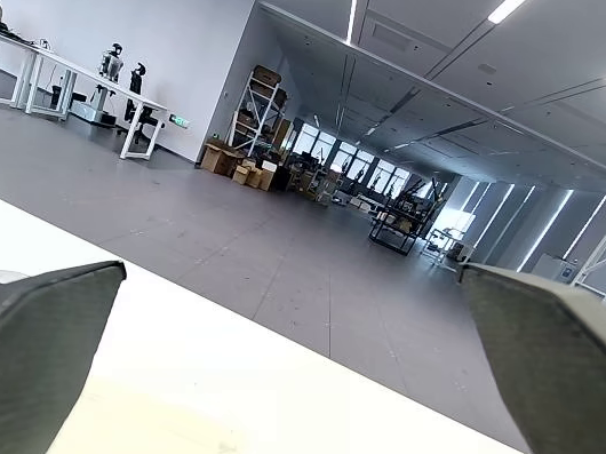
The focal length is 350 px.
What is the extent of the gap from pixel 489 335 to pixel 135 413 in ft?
0.79

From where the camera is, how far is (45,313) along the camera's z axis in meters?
0.06

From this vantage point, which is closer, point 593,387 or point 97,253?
point 593,387

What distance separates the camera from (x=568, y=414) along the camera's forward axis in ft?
0.19

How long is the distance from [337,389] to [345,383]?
0.059 feet

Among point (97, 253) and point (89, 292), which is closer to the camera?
point (89, 292)

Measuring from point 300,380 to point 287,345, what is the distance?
0.182 ft

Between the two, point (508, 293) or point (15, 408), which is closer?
point (15, 408)

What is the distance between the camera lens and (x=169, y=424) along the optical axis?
23.2cm

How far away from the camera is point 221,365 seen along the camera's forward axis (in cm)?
31.4

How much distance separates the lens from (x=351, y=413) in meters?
0.33

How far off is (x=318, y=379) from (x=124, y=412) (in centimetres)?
19.4

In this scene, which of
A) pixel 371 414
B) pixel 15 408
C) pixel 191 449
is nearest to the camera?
pixel 15 408

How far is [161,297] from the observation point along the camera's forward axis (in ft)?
1.24

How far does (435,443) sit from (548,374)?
0.34 meters

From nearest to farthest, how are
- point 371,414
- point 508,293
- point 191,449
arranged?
point 508,293 → point 191,449 → point 371,414

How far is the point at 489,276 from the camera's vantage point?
0.08 metres

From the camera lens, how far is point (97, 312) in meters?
0.08

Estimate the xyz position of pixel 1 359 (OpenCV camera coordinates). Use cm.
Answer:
(-4.6, 2.0, 5.0)

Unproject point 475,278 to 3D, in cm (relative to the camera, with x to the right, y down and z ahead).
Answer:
(4.4, 1.3, 8.9)

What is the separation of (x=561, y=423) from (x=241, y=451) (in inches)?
9.24

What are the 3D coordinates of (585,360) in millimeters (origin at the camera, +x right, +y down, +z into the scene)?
(45, 21, 55)

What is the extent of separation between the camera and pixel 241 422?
26.1 cm
